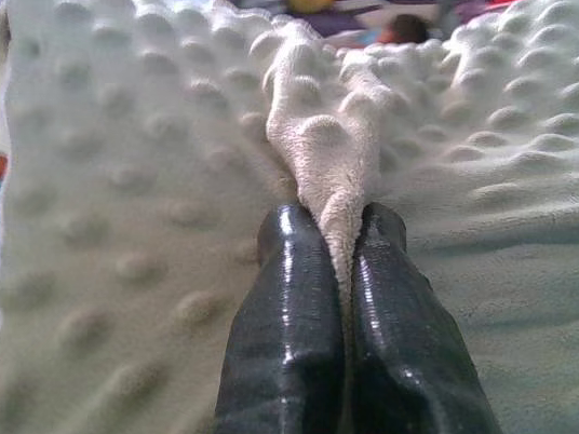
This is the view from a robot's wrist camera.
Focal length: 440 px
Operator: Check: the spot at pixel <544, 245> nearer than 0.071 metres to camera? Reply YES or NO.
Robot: NO
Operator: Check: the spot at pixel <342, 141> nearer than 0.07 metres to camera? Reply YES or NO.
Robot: NO
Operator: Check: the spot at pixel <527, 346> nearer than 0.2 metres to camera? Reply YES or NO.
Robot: YES
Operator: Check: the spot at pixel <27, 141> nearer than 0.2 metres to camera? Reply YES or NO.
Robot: YES
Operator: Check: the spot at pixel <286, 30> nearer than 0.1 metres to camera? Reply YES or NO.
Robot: NO
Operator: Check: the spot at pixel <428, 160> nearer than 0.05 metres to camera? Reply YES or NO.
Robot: NO
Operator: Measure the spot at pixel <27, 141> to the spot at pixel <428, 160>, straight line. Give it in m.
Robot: 0.104 metres
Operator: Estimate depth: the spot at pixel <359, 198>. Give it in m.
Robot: 0.085 metres
